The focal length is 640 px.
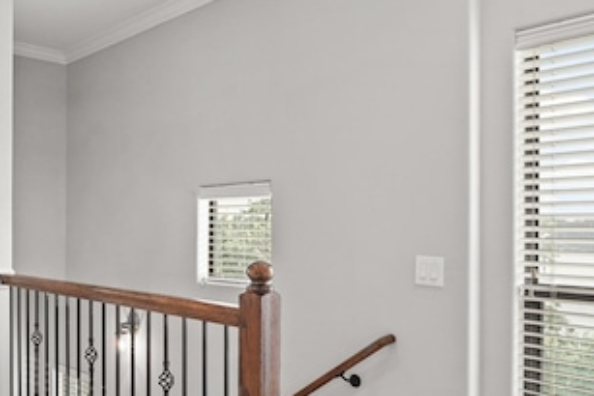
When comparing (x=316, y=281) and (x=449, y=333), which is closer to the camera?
(x=449, y=333)

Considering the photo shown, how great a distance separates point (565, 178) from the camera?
8.36ft

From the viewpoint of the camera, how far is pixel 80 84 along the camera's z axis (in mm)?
4788

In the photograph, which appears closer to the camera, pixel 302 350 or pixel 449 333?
pixel 449 333

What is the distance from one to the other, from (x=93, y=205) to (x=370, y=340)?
8.37 ft

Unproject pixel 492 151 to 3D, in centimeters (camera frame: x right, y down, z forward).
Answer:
(75, -18, 268)

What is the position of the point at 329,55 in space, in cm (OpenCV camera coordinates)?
(14, -68, 314)

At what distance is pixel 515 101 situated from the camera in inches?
104

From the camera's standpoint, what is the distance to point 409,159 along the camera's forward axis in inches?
111

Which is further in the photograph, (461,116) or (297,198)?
(297,198)

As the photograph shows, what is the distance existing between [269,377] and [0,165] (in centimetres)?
215

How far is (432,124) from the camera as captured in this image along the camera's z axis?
9.05ft

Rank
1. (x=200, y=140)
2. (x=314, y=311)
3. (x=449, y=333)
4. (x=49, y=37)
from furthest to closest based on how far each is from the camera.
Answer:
(x=49, y=37), (x=200, y=140), (x=314, y=311), (x=449, y=333)

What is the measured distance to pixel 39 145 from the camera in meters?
4.73

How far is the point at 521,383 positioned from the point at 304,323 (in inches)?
39.8

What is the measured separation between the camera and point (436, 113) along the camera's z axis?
2750mm

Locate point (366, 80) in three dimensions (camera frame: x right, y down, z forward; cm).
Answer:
(30, -53, 299)

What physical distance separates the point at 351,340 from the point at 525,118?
1.19 m

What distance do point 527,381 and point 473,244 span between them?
562 millimetres

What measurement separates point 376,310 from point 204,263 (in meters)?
1.33

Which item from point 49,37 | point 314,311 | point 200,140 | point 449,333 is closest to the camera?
point 449,333

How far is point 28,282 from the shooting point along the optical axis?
9.28ft

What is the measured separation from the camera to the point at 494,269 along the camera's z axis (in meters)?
2.64
